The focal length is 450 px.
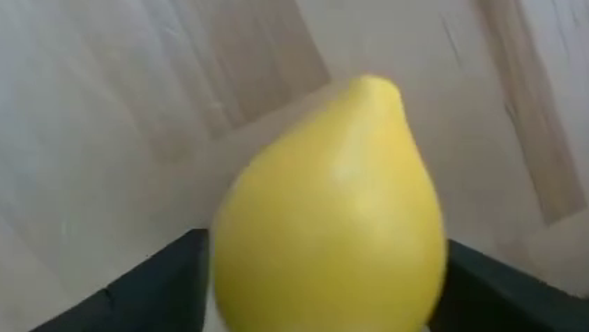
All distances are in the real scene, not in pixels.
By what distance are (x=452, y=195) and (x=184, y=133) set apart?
0.213 feet

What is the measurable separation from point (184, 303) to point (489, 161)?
7.6 cm

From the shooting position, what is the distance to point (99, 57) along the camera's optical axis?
0.318 ft

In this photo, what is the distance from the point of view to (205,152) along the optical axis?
0.104m

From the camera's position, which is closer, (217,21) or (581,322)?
(581,322)

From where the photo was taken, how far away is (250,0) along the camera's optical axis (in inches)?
3.74

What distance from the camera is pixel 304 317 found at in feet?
0.256

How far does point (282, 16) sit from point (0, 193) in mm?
77

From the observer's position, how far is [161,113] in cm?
10.1

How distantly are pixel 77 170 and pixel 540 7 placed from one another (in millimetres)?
109

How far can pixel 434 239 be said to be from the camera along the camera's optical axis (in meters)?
0.085

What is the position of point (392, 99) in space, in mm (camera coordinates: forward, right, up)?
(85, 18, 12)

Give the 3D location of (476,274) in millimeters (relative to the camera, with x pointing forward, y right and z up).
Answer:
(84, 33, -20)

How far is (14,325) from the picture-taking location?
0.376 ft

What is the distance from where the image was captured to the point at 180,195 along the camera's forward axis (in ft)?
0.350

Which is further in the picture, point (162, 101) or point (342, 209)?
point (162, 101)

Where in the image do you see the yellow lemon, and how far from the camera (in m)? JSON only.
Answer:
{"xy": [327, 257], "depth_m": 0.076}
